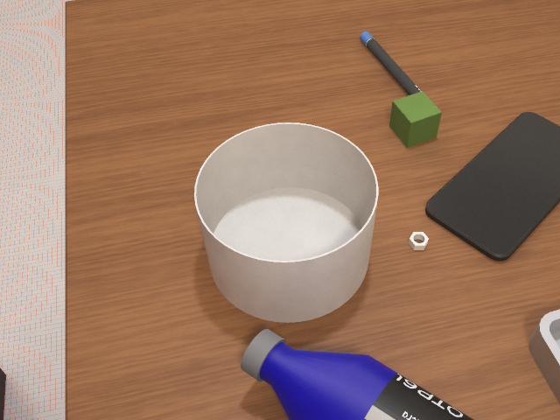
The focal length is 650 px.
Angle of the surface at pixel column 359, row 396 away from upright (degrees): 86 deg
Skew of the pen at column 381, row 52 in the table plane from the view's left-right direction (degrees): 66 deg
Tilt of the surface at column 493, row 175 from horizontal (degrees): 0 deg
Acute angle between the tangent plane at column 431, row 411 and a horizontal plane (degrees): 25 deg
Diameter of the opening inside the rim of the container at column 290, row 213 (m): 0.122 meters
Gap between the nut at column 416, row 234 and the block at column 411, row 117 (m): 0.096 meters
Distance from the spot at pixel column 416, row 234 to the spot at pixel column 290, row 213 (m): 0.100 meters
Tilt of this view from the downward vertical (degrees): 39 deg
